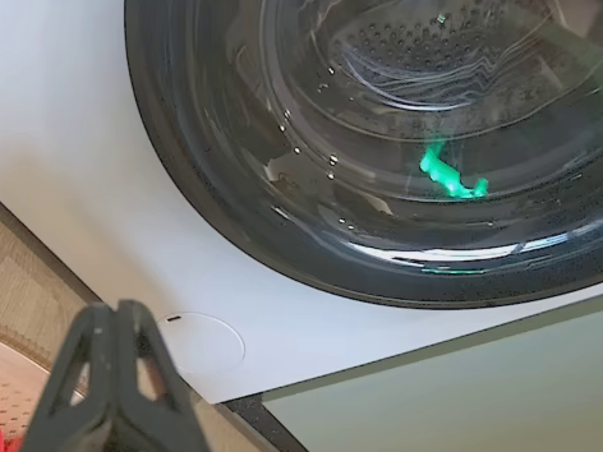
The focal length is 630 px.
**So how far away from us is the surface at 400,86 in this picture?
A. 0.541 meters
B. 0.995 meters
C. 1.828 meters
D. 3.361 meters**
A

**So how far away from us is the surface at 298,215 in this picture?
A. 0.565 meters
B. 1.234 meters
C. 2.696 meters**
A

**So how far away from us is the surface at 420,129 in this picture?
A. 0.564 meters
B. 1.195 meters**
A

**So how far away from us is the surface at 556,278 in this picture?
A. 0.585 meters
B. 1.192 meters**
A

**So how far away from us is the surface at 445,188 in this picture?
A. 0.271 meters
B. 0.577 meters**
B

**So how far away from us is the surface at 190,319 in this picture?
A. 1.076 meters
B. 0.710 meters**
B

